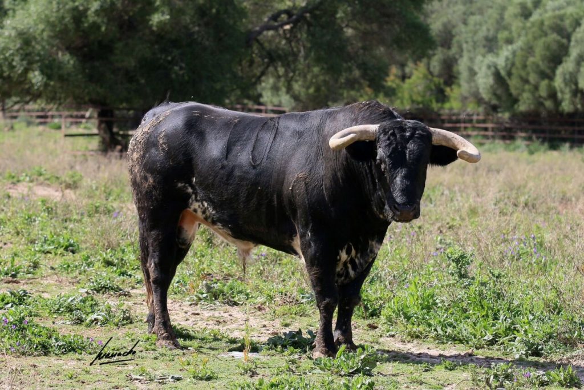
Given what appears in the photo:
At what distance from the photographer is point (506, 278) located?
49.0 feet

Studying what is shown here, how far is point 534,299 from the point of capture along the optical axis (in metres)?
14.1

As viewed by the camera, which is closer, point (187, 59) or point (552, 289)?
point (552, 289)

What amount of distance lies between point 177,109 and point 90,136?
114 feet

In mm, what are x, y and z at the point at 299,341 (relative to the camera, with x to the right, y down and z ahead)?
(66, 1257, 13187)

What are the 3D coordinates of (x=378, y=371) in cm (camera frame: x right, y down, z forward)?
(67, 137, 1187)

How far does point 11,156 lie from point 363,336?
2184cm

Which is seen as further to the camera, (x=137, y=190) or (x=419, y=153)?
(x=137, y=190)

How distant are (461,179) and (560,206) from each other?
21.0 feet

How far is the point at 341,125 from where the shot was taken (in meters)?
12.8

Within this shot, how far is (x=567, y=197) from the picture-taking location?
2633 centimetres

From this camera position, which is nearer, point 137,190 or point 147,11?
point 137,190

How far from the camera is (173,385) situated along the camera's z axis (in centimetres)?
1100

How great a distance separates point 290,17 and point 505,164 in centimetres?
1449

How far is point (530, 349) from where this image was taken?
12.9 m

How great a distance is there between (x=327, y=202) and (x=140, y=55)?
99.3 feet

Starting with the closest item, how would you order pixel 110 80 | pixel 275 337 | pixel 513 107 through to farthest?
pixel 275 337, pixel 110 80, pixel 513 107

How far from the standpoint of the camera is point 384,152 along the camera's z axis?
11703mm

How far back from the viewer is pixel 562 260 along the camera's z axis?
16062 millimetres

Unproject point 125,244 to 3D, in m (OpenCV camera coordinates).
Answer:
(-2.11, 0.63, 19.48)

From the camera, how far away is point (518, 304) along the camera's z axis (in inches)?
551

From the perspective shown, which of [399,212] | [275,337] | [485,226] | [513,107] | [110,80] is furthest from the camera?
[513,107]

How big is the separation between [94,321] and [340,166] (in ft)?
10.9
